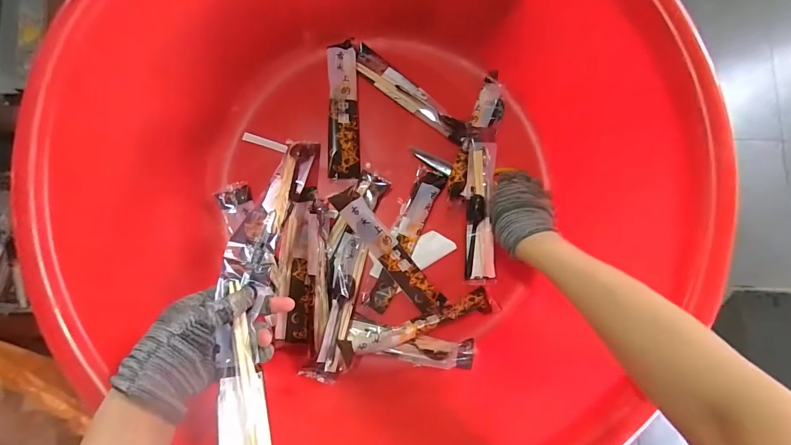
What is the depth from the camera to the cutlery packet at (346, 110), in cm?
56.8
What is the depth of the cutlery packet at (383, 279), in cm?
54.7
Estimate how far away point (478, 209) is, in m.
0.55
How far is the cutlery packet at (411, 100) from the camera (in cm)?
57.5
